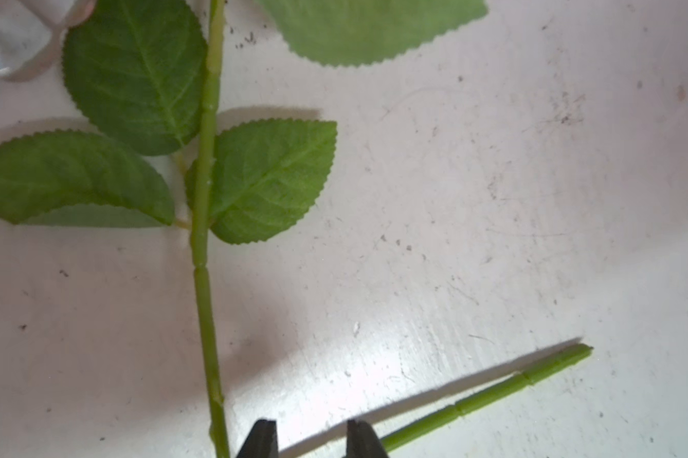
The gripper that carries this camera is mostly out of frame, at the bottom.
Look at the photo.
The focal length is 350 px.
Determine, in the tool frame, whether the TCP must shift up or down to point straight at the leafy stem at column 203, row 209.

up

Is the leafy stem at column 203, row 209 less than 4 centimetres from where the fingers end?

no

